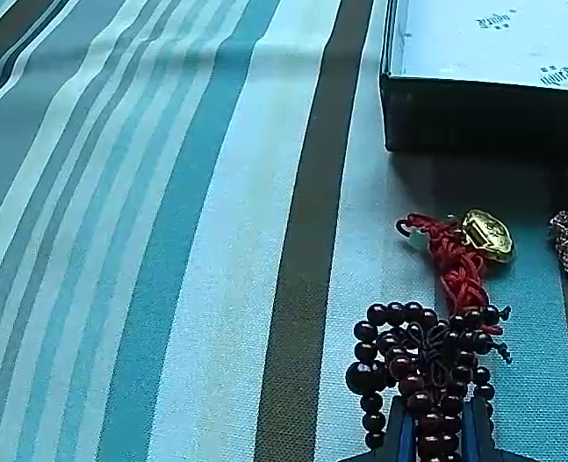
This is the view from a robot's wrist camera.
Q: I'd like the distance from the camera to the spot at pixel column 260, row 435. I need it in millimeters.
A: 145 millimeters
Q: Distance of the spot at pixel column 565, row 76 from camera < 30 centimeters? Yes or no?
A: yes
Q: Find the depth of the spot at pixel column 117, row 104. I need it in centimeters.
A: 24.5 centimeters
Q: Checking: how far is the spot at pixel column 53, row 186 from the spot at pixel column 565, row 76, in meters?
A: 0.227 meters
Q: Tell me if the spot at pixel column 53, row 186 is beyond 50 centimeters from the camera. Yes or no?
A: no
